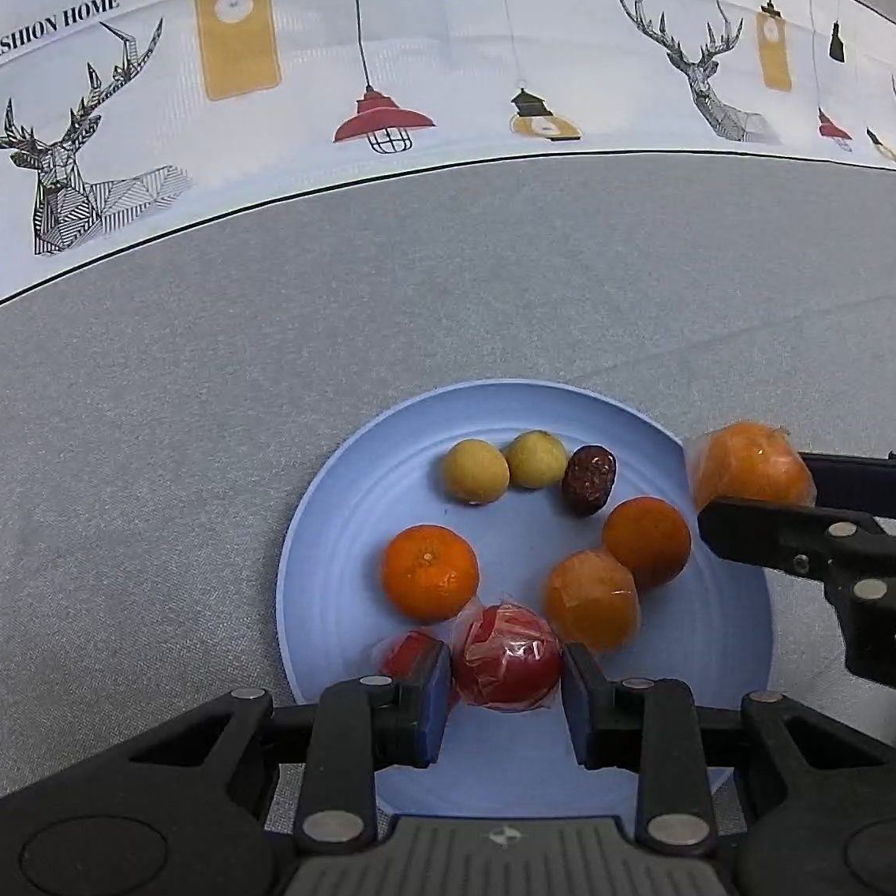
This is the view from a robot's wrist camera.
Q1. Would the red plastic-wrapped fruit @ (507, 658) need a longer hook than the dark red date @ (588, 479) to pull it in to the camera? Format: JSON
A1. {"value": "no"}

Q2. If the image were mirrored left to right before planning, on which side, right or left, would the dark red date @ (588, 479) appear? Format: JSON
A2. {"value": "left"}

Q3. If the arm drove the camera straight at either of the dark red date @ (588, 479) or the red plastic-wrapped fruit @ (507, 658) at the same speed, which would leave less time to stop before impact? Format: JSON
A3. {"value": "the red plastic-wrapped fruit"}

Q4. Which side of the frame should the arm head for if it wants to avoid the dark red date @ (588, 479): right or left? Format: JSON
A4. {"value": "left"}

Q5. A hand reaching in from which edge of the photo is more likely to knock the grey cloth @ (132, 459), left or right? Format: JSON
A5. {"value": "left"}

